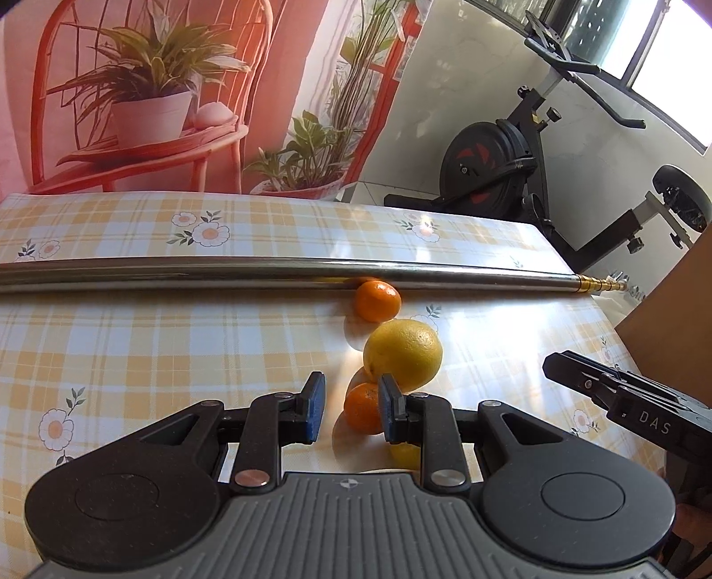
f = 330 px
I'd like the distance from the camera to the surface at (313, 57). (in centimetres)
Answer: roughly 55.4 centimetres
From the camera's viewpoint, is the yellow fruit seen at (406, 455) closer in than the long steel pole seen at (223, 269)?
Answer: yes
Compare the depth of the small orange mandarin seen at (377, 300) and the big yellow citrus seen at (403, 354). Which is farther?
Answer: the small orange mandarin
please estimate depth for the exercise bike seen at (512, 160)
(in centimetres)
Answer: roughly 100.2 centimetres
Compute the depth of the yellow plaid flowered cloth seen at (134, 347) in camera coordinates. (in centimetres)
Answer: roughly 21.0 centimetres
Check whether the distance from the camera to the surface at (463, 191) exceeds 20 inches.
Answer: yes
